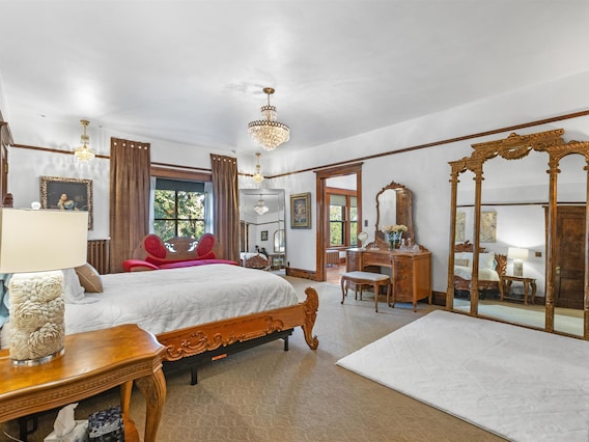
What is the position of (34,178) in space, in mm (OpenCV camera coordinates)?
(-3980, -643, 4835)

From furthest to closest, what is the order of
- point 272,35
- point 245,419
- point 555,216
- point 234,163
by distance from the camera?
1. point 234,163
2. point 555,216
3. point 272,35
4. point 245,419

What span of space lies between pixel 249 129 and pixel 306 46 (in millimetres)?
1183

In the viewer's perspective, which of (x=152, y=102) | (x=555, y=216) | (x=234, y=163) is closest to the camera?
(x=555, y=216)

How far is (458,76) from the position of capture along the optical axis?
11.2 feet

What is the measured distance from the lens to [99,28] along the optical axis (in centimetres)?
262

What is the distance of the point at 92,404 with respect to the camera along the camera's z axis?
2.16 metres

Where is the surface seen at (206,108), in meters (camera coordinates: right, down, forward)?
(-1.23, -1.58, 4.38)

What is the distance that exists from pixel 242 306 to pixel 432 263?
3.27 m

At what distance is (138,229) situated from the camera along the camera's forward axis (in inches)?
218

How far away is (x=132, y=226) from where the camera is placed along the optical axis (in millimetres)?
5475

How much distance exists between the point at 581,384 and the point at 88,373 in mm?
3222

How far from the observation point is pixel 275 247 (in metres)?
7.30

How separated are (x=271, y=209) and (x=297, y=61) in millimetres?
4468

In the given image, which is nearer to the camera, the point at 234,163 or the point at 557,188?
the point at 557,188

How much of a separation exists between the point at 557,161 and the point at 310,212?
4211 millimetres

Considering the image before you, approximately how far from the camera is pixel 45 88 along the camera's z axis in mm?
3828

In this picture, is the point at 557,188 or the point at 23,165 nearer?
the point at 557,188

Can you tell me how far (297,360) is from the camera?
2.78 metres

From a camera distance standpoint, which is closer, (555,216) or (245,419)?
(245,419)

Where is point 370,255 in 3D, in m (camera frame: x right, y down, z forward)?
(1.25, 0.57, 4.99)

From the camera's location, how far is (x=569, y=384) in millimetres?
2277

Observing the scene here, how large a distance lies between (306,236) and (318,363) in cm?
422
